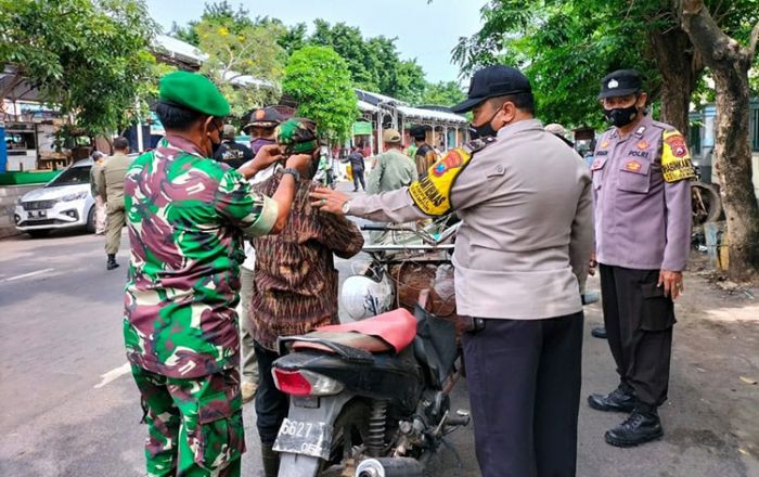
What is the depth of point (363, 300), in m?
3.35
